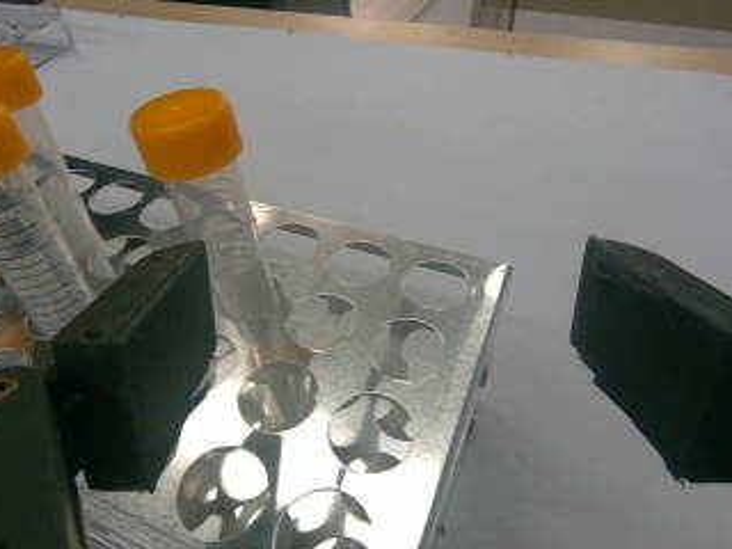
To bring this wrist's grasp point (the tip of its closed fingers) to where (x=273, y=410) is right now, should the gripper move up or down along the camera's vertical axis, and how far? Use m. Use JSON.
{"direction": "down", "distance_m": 0.024}

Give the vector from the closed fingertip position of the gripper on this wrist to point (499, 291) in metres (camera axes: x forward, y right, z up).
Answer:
(0.023, 0.029, 0.002)

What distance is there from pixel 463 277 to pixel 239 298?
0.063 meters

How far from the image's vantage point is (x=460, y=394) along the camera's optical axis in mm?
114

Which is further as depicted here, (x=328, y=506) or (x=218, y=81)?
(x=218, y=81)

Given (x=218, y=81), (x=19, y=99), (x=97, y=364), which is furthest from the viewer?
(x=218, y=81)

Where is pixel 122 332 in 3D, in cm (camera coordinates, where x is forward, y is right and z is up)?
(6.6, -3.2, -0.8)

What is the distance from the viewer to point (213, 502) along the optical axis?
0.323 ft

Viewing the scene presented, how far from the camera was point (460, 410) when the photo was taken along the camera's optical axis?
0.366ft

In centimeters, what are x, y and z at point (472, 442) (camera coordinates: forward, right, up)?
(18.3, 3.9, -6.2)

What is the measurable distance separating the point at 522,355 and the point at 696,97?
0.863 feet

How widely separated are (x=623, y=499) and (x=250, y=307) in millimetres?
140

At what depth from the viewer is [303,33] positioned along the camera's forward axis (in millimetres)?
454

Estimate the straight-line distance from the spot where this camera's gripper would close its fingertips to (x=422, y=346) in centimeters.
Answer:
1.7

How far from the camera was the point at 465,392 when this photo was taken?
11.5 cm

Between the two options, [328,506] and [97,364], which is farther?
[328,506]

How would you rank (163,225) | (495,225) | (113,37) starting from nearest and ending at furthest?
1. (163,225)
2. (495,225)
3. (113,37)

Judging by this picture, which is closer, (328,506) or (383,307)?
(328,506)

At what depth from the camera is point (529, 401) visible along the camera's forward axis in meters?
0.193

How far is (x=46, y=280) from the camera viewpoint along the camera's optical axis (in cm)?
12.1

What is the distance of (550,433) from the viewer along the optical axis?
7.25 inches

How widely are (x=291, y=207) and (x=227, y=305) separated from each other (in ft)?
0.519

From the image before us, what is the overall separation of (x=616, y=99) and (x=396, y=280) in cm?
29.2

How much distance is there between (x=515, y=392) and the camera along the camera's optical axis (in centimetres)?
19.5

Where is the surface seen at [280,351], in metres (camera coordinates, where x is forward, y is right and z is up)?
(0.123, -0.021, -0.019)

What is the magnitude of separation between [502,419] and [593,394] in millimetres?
38

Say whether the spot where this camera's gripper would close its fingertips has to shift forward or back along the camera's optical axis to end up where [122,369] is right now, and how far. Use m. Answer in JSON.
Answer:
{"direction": "back", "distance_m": 0.048}
